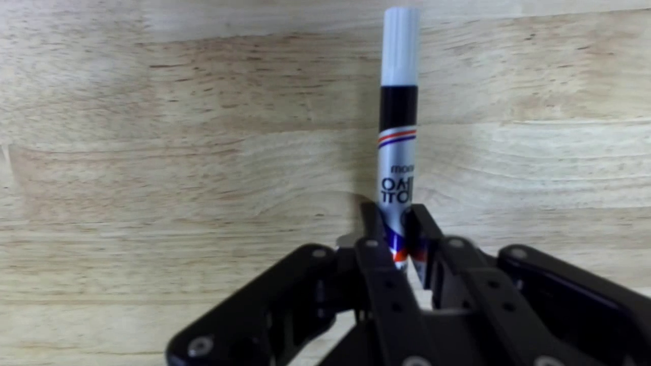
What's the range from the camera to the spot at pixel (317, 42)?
7.8 in.
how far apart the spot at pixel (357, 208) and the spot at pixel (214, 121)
3.8 in.
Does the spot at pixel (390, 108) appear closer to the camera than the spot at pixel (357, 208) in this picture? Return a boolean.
True
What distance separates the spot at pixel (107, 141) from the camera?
8.7 in.
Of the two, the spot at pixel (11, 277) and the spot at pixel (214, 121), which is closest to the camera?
The spot at pixel (214, 121).
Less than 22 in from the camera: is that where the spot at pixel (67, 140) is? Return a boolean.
True
